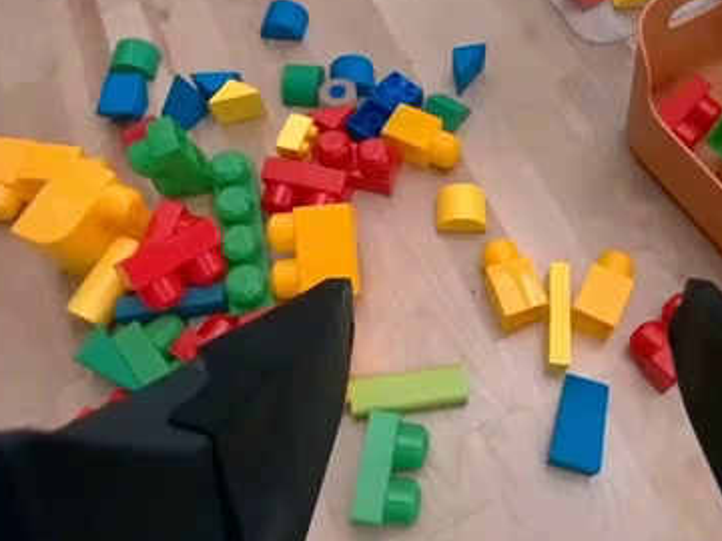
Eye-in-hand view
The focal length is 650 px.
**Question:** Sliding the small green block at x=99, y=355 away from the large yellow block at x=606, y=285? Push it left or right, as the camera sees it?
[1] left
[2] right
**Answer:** 1

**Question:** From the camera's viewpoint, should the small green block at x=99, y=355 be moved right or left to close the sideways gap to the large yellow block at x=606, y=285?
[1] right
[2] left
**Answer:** 1

